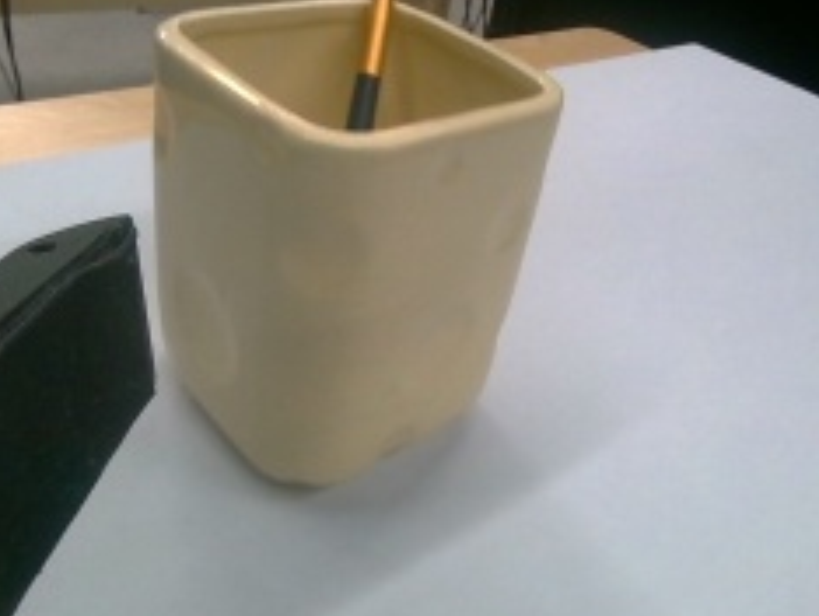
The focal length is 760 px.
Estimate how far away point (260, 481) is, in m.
0.217
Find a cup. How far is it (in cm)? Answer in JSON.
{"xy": [348, 243], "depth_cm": 16.4}
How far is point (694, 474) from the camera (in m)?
0.246
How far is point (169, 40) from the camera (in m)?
0.179
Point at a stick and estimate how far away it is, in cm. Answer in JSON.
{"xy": [372, 33], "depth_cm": 22.4}
